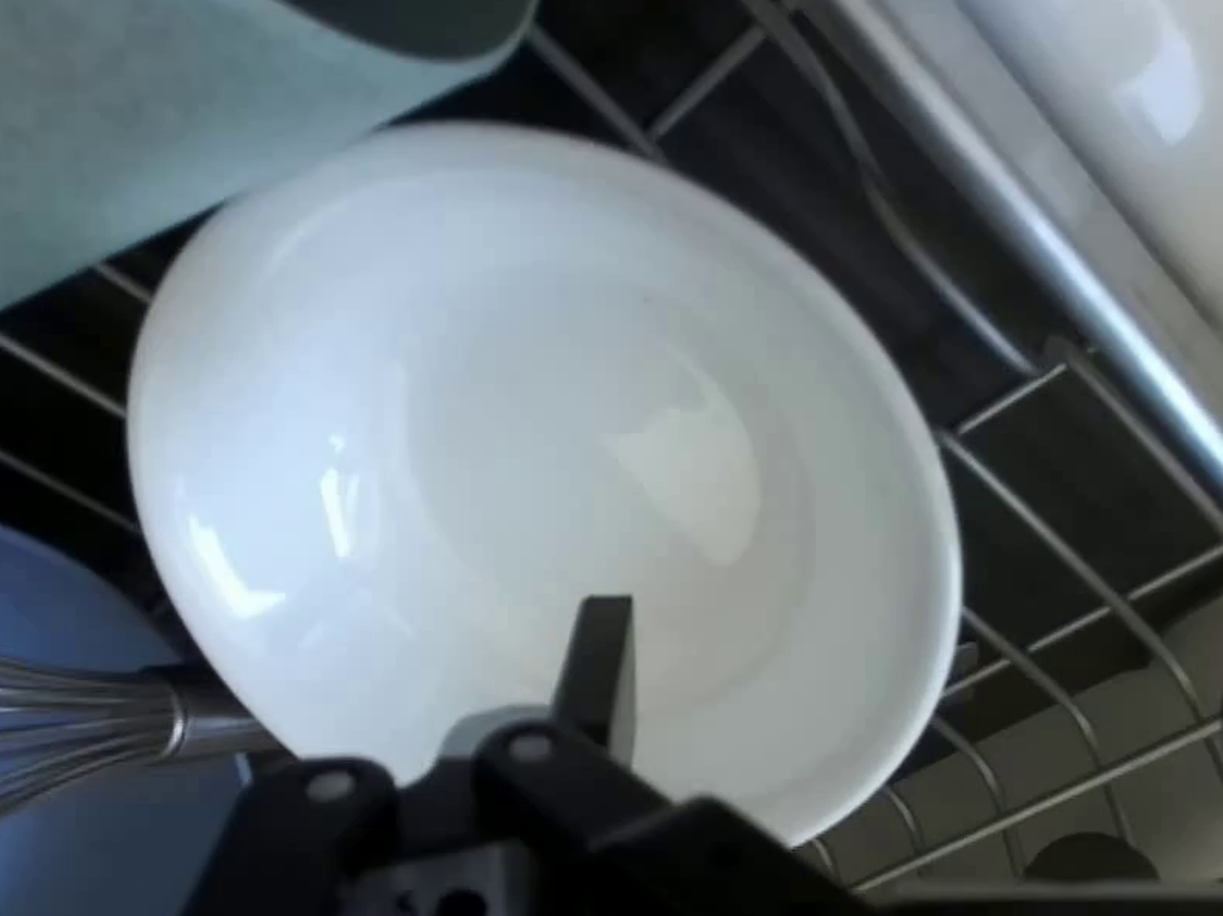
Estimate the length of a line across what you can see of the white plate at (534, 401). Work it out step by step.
True size ≈ 13.4 cm
Edge pixels: (129, 400), (959, 534)
Size in the image = √((959 - 129)² + (534 - 400)²) = 841 px
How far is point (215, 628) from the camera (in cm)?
20.3
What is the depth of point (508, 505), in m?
0.224
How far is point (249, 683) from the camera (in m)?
0.207
